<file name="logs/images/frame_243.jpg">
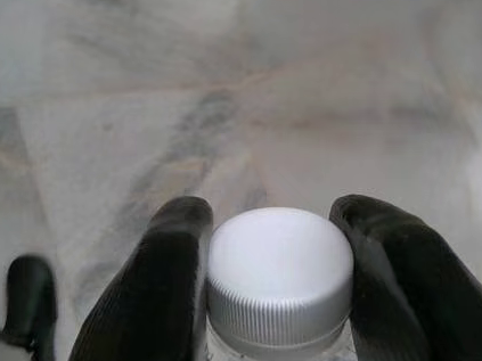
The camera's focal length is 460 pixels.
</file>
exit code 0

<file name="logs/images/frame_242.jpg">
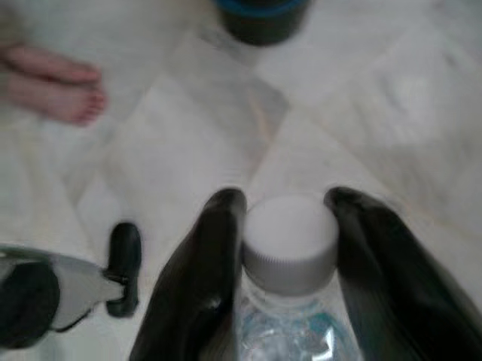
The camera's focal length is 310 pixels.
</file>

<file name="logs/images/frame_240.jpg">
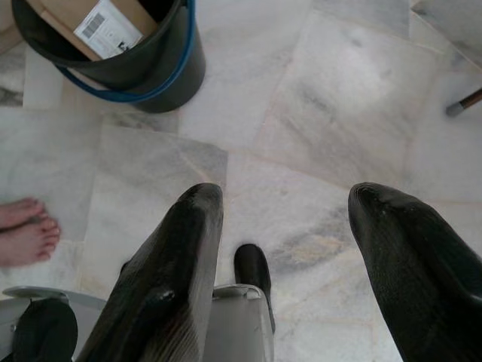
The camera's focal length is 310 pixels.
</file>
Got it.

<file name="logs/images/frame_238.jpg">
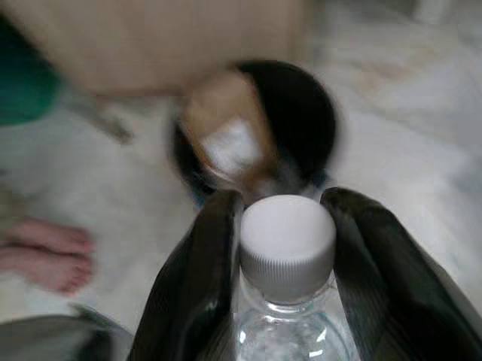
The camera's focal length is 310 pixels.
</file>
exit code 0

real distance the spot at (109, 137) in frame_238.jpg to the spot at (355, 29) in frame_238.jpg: 30.4 in
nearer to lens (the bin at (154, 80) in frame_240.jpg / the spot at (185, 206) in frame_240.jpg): the spot at (185, 206) in frame_240.jpg
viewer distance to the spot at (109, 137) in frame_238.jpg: 33.8 in
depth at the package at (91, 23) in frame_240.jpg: 22.9 in
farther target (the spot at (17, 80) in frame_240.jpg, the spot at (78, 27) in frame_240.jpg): the spot at (17, 80) in frame_240.jpg
